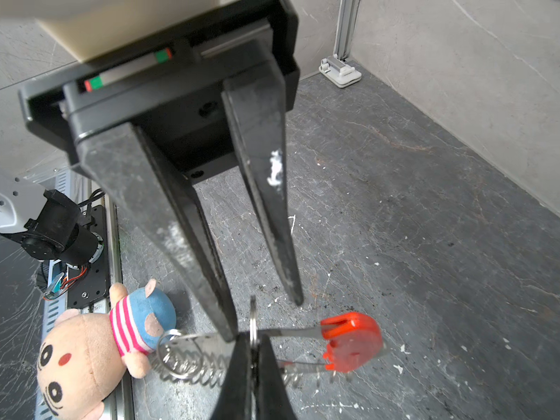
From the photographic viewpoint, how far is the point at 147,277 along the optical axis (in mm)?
398

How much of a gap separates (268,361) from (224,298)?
2.7 cm

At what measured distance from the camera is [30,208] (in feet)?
0.95

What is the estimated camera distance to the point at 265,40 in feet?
0.30

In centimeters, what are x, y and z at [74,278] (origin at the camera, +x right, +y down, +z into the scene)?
(-37.1, 11.6, 38.6)

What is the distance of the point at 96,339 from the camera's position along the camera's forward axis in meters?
0.28

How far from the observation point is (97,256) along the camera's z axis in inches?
16.14

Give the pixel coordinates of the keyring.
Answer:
(352, 341)

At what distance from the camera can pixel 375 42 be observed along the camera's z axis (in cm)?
64.0

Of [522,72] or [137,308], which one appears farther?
[522,72]

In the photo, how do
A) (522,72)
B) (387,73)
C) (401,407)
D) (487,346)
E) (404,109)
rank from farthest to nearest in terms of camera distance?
(387,73)
(404,109)
(522,72)
(487,346)
(401,407)

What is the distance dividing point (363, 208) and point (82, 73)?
1.432 ft

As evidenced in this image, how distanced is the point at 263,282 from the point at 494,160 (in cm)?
49.5

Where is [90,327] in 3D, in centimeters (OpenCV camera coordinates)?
(-25.2, 14.6, 28.5)

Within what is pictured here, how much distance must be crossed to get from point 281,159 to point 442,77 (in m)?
0.60

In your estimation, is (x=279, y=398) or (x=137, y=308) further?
(x=137, y=308)

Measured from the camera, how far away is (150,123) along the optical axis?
0.258 ft

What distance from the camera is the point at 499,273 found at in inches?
15.21
